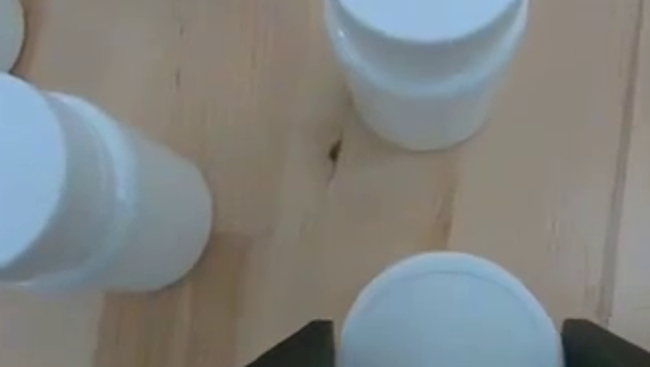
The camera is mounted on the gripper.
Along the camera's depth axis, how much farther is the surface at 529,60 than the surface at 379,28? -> ~6.6 cm.
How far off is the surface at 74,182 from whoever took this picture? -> ~11.2 cm.
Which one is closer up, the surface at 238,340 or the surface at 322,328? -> The surface at 322,328.
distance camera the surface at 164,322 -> ~17.4 cm.
